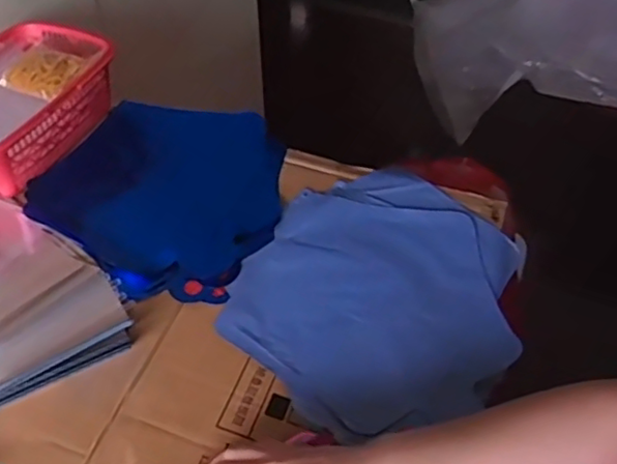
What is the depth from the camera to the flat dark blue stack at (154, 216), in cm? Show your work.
Opposite edges: (24, 205), (282, 207)
Real span across the view ≈ 25.5 cm
Span in the image = √((282 - 24)² + (207 - 205)²) = 258 px
Focal length ≈ 660 px
Distance = focal length × real span / span in the image = 660 × 25.5 / 258 = 65.2 cm
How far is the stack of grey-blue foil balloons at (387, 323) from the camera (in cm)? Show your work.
Opposite edges: (287, 204), (513, 363)
Real span across the view ≈ 24.6 cm
Span in the image = √((513 - 287)² + (363 - 204)²) = 276 px
Distance = focal length × real span / span in the image = 660 × 24.6 / 276 = 58.8 cm
